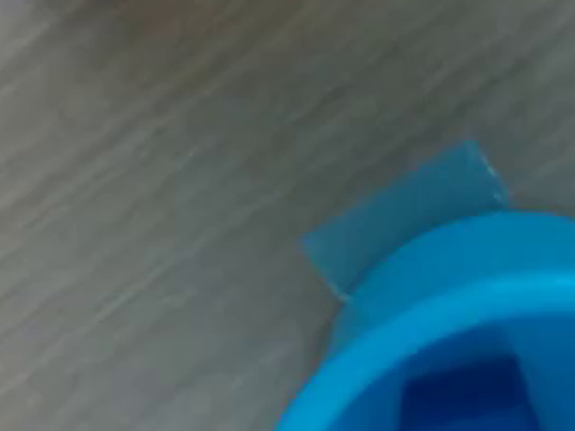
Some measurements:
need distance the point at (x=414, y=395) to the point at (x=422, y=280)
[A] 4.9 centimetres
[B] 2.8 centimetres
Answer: A
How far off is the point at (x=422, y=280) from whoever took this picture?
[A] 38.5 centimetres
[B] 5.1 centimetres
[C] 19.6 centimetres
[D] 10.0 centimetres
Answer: C
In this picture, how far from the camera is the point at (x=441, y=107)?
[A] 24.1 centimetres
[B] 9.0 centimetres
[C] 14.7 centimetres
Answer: A
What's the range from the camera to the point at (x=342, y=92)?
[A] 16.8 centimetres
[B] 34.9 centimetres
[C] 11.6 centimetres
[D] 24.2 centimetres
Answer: D
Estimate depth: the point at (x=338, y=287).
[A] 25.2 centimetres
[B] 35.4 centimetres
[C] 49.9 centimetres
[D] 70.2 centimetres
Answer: A
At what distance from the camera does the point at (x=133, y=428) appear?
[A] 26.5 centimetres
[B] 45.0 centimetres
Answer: A
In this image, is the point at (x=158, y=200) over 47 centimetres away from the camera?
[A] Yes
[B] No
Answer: B
